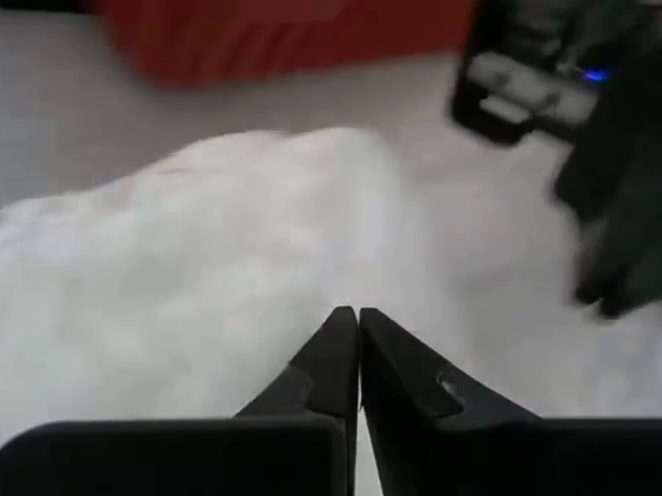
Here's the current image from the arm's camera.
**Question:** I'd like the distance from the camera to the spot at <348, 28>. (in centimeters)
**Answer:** 36.9 centimeters.

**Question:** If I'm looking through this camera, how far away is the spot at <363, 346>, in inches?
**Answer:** 3.6 inches.

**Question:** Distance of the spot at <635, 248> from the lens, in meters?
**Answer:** 0.129 meters.

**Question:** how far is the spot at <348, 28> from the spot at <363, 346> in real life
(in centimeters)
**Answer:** 34.3 centimeters.

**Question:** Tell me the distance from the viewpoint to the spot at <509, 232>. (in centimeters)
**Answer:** 53.3 centimeters.

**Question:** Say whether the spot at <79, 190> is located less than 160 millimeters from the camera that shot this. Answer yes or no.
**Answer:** No.

